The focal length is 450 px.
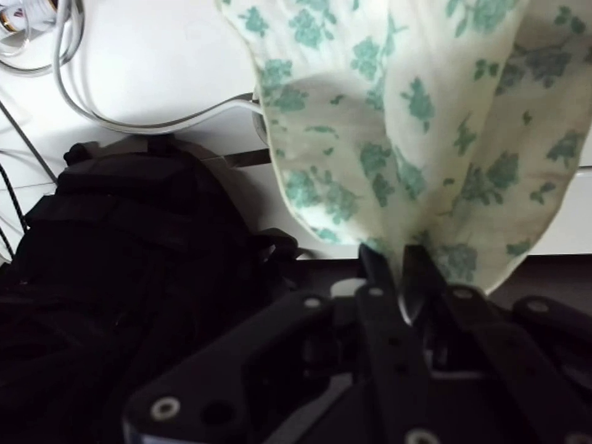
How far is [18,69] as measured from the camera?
0.611 metres

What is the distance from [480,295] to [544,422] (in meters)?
0.058

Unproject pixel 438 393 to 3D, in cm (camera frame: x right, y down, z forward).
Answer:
(2.5, 3.1, 8.0)

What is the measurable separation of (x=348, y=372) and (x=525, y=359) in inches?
1.95

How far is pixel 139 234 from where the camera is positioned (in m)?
0.543

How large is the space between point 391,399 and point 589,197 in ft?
1.451

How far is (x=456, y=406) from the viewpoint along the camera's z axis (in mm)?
86

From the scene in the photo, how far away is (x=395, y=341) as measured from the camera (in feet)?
0.319

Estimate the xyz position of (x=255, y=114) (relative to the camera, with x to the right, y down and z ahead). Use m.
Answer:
(-0.045, -0.120, 0.506)

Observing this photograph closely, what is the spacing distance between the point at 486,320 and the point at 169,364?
41.1 cm

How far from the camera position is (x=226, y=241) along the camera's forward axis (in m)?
0.572

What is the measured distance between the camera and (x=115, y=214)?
0.554 m

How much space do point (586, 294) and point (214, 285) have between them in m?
0.404

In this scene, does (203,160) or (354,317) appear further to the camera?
(203,160)

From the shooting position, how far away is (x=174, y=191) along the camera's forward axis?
546 millimetres

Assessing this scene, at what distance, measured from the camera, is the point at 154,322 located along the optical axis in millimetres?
476

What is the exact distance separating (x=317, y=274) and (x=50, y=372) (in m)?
0.334

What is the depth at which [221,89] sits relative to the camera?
0.511 meters

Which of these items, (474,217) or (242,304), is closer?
(474,217)

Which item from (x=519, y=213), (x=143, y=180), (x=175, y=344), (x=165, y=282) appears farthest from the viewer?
(x=143, y=180)

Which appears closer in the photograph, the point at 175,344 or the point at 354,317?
the point at 354,317

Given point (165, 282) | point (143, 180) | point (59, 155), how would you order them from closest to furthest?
point (165, 282) → point (143, 180) → point (59, 155)

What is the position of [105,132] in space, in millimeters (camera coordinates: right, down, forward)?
(-257, -122, 623)
